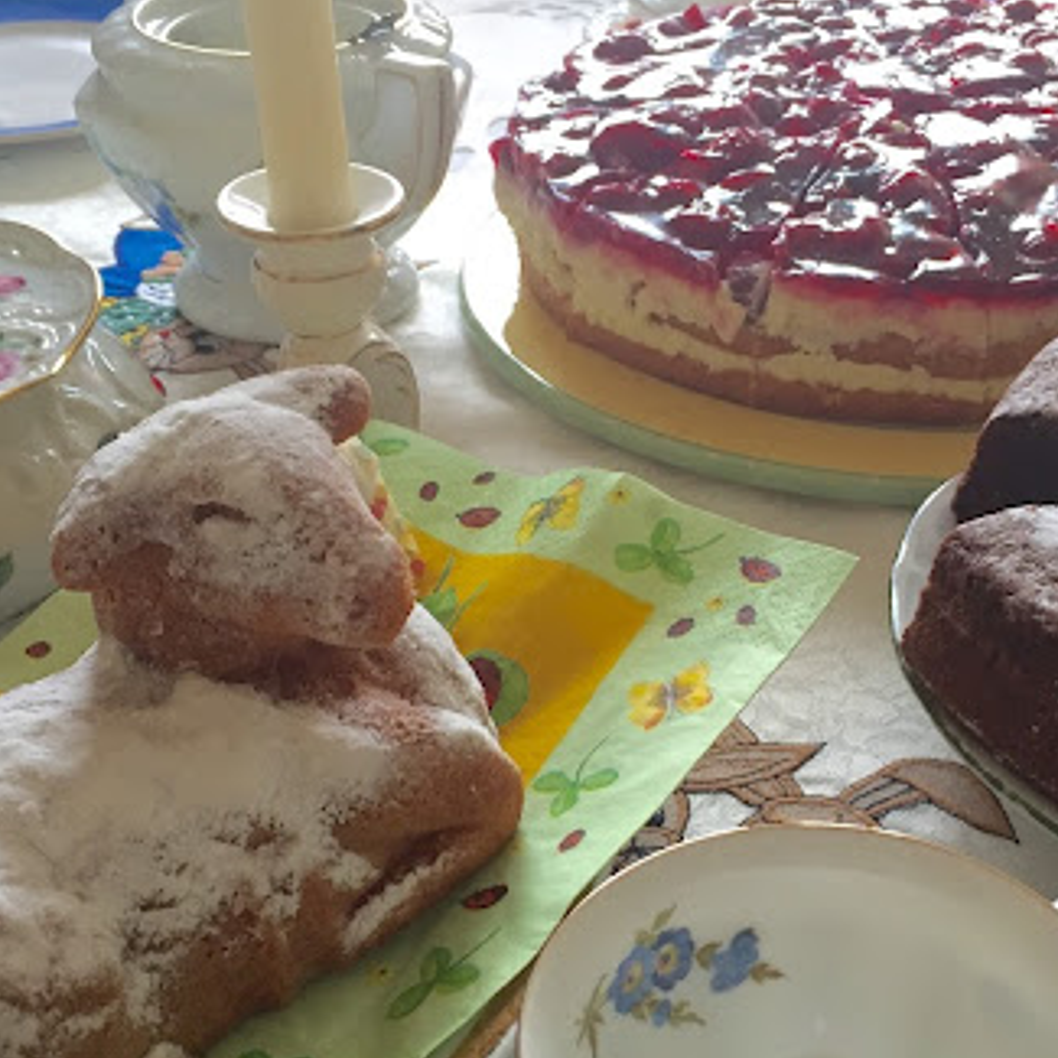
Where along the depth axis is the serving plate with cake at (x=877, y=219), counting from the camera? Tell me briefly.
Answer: 82.2 cm from the camera.
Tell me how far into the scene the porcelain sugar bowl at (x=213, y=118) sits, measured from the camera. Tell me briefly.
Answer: Depth: 80.1 cm.
